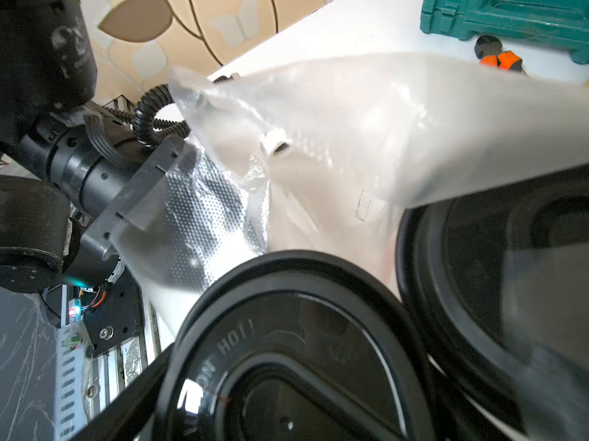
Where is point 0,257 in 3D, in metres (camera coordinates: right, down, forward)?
(-0.237, 0.028, 0.193)

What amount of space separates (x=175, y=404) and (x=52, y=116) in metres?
0.17

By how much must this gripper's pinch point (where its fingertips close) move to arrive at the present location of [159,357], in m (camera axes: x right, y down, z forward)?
(-0.039, -0.010, -0.021)

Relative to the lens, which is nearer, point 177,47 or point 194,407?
point 194,407

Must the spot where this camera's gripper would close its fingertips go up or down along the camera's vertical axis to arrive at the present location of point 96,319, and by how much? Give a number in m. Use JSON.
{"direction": "down", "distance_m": 0.059}

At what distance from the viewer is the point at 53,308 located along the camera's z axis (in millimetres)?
298

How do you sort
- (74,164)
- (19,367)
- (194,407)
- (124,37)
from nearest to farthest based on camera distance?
(194,407) < (74,164) < (19,367) < (124,37)

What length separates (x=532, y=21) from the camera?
271 millimetres

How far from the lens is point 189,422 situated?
0.211 ft

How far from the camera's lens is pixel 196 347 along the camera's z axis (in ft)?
0.23

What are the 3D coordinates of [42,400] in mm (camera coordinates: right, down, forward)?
(-272, 181, 262)

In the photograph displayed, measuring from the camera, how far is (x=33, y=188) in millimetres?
217

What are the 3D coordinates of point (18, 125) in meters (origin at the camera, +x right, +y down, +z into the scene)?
(-0.157, -0.051, 0.135)

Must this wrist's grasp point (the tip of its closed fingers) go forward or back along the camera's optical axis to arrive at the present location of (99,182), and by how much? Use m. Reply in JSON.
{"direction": "forward", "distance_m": 0.045}

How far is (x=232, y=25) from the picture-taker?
1.466 feet

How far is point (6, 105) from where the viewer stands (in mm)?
125

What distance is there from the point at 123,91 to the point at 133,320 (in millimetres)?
410

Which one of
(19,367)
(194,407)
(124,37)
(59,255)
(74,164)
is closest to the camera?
(194,407)

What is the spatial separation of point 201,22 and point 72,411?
54.2 cm

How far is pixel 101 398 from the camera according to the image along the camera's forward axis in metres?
0.26

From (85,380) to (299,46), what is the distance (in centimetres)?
49.7

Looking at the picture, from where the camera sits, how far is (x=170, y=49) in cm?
43.7

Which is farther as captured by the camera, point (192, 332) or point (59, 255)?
point (59, 255)

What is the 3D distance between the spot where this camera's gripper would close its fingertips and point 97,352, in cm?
29.2

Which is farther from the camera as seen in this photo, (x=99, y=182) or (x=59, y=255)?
(x=59, y=255)

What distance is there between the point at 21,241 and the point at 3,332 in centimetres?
19.2

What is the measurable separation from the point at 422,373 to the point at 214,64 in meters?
0.56
